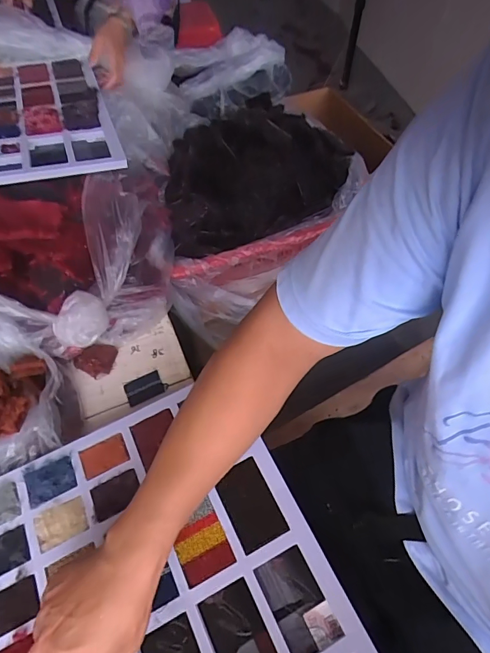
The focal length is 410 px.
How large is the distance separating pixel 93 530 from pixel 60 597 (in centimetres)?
11.2

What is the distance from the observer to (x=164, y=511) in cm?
34.4

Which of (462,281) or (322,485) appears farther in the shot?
(322,485)

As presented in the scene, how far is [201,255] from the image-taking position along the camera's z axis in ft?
2.430

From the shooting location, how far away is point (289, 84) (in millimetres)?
1021

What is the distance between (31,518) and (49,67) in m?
0.802

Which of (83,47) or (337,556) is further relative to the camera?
(83,47)

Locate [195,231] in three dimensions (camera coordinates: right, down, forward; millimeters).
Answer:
(-96, -182, 782)

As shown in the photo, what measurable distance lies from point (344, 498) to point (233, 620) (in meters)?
0.172

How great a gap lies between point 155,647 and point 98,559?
146mm

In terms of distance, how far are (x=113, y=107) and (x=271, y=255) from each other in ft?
1.276

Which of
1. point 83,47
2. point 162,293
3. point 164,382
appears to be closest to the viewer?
point 164,382

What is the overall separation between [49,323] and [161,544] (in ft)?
1.223

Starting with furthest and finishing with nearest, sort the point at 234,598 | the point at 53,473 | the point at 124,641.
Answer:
the point at 53,473
the point at 234,598
the point at 124,641

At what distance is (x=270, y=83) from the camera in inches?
39.65

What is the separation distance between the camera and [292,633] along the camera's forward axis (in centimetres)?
40.6

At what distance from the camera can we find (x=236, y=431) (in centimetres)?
37.4

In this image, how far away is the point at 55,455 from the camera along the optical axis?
494 mm

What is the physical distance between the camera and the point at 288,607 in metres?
0.418

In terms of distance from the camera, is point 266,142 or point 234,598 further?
point 266,142

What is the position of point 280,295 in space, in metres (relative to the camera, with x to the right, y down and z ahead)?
(0.030, -0.026, 0.347)

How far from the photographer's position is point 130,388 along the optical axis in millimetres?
604

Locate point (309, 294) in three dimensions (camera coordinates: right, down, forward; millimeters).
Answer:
(52, -26, 331)
